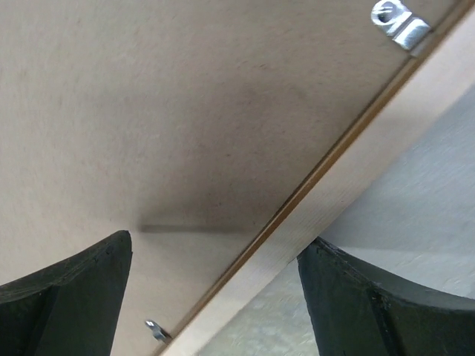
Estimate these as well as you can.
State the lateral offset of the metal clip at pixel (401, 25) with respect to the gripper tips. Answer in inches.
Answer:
right by 2
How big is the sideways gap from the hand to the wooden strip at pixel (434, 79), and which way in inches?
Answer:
right by 3
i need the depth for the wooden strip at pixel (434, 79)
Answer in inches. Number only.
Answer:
4
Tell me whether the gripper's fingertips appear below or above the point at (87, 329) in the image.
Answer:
above
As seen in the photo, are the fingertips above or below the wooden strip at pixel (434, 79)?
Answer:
below
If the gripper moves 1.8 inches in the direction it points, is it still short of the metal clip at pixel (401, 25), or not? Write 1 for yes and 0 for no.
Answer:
0
